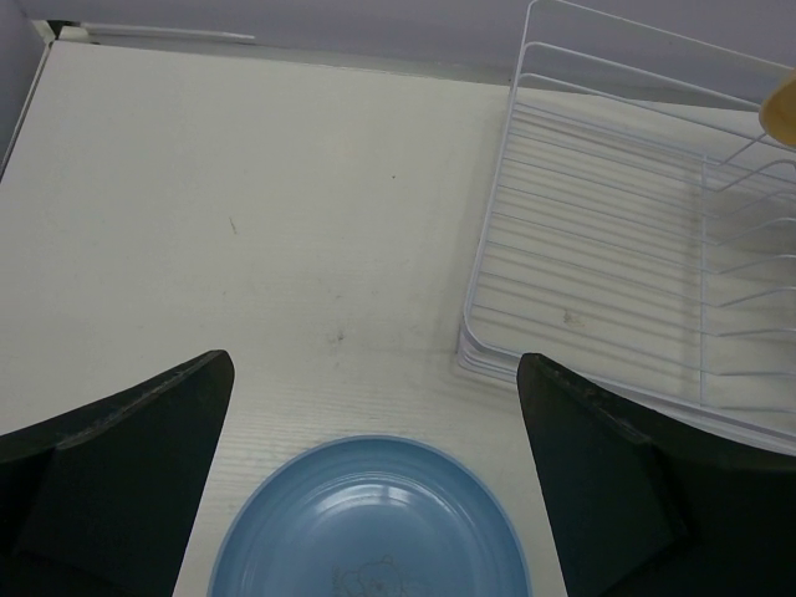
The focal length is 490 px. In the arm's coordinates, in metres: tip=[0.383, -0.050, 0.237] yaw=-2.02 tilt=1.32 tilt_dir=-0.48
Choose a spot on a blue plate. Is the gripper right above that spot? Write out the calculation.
Blue plate: pixel (366, 516)
Spot straight below the gripper: (348, 456)
Gap right in the image ≈ 0.014 m
Gap up in the image ≈ -0.038 m
Image right, in the arm's axes = (cos(yaw), sin(yaw)) = (cos(-2.02), sin(-2.02)) = (-0.434, -0.901)
Image up, in the arm's axes = (-sin(yaw), cos(yaw)) = (0.901, -0.434)
Move = gap right × image right + gap up × image up = 0.014 × (-0.434, -0.901) + (-0.038) × (0.901, -0.434) = (-0.040, 0.004) m
Target = tip + move = (0.383, -0.050) + (-0.040, 0.004) = (0.343, -0.046) m
Length of the move = √((-0.040)² + 0.004²) = 0.040 m
Lined up (within 0.02 m)? 0.040 ≥ 0.02, so no
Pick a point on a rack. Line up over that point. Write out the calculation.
Rack: pixel (637, 255)
Spot straight below the gripper: (348, 456)
Gap right in the image ≈ 0.254 m
Gap up in the image ≈ 0.180 m
Image right, in the arm's axes = (cos(yaw), sin(yaw)) = (cos(-2.02), sin(-2.02)) = (-0.434, -0.901)
Image up, in the arm's axes = (-sin(yaw), cos(yaw)) = (0.901, -0.434)
Move = gap right × image right + gap up × image up = 0.254 × (-0.434, -0.901) + 0.180 × (0.901, -0.434) = (0.052, -0.307) m
Target = tip + move = (0.383, -0.050) + (0.052, -0.307) = (0.435, -0.357) m
Length of the move = √(0.052² + (-0.307)²) = 0.311 m
Lined up before the move (within 0.02 m)? 0.311 ≥ 0.02, so no
